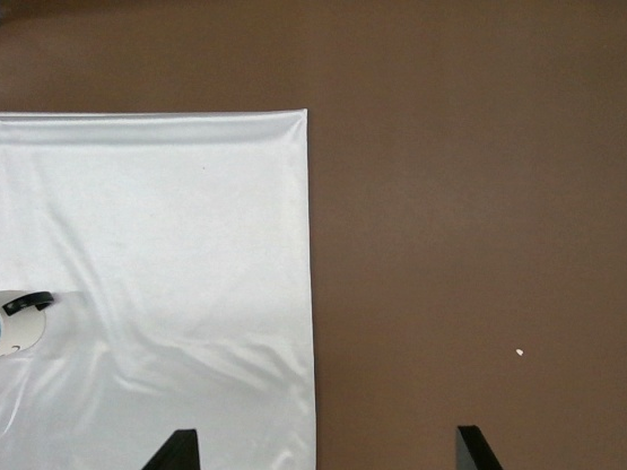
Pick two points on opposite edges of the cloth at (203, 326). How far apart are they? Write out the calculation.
Physical size ≈ 38.0 cm
Opposite edges: (46, 326), (311, 326)
Size in the image = 311 − 46 = 265 px
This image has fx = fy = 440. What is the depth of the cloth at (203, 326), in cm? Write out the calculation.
Distance from the camera = focal length × physical size / size in the image = 440 × 38.0 / 265 = 63.1 cm
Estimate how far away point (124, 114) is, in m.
0.612
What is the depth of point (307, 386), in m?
0.639
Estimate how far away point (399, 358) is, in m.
0.641
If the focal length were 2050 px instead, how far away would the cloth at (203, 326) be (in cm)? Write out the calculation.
Distance from the camera = focal length × physical size / size in the image = 2050 × 38.0 / 265 = 294.0 cm
